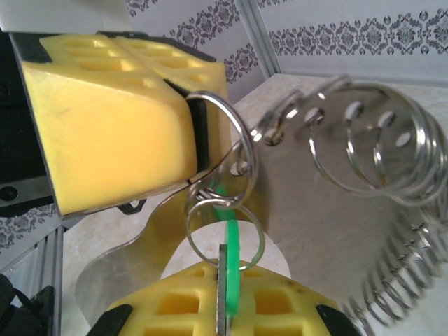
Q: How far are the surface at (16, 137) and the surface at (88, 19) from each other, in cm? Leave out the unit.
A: 5.5
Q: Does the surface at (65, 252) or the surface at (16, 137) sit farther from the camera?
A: surface at (65, 252)
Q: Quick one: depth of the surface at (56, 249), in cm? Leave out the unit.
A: 61.8
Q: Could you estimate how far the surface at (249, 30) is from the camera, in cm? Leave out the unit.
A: 76.3
